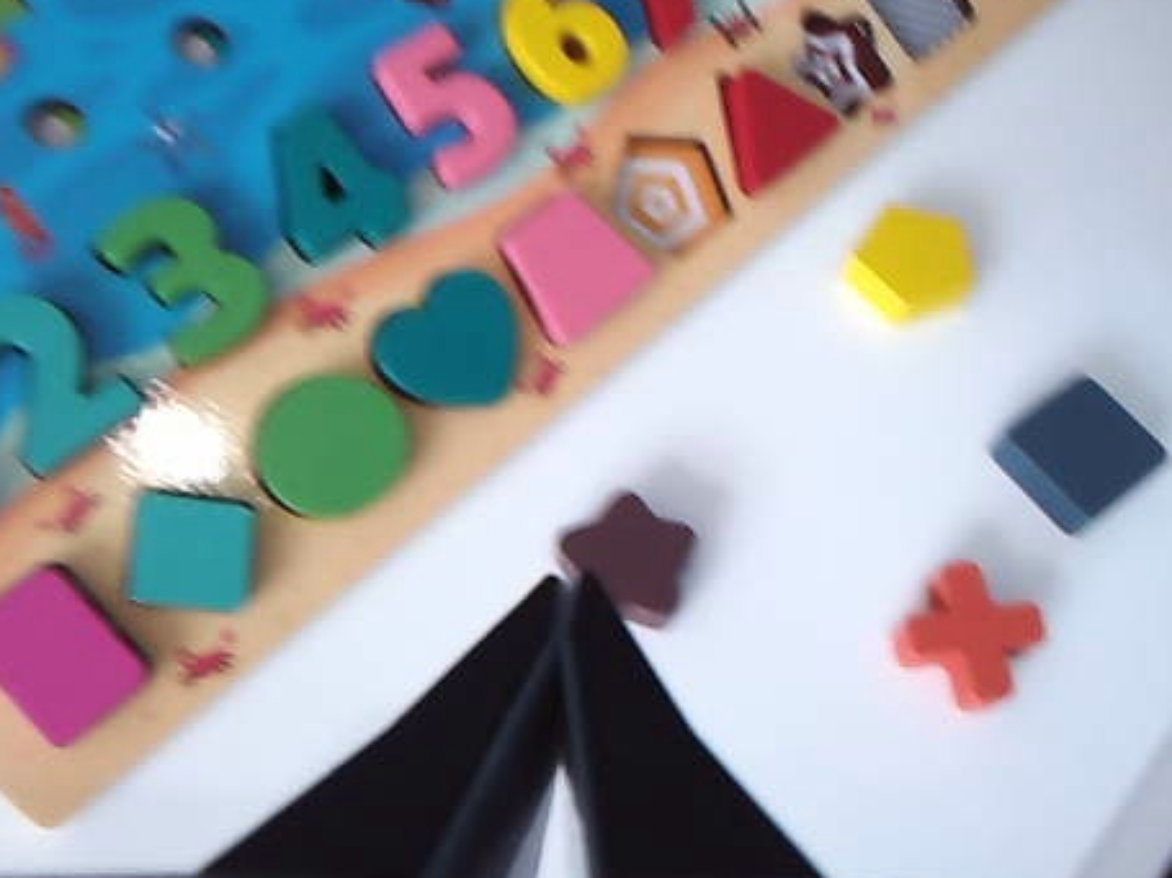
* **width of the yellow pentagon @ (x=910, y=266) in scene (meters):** 0.032
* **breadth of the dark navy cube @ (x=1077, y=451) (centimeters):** 3.6
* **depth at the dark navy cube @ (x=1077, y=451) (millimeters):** 303
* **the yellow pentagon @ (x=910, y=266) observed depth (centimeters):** 32.4
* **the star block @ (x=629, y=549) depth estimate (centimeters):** 28.8
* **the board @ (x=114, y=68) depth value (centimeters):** 29.0
